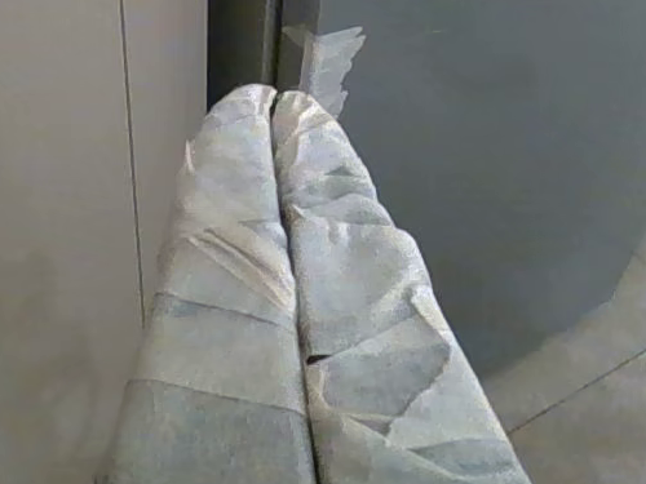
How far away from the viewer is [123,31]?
684 mm

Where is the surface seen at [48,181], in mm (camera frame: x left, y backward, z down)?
(250, -740, -54)

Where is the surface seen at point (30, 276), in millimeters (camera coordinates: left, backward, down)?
(288, -806, 35)

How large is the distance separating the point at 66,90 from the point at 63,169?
0.086 m

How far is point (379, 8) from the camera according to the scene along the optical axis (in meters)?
0.705

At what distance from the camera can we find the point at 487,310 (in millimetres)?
1213

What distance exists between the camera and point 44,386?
0.934m

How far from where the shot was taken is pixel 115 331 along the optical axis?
0.947 meters

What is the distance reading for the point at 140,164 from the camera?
2.632 feet

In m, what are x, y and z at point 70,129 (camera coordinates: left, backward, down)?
(0.223, -0.717, -0.098)

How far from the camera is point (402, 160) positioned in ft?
2.918

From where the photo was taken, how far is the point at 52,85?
2.209 feet

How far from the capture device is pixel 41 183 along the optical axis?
73.8 cm
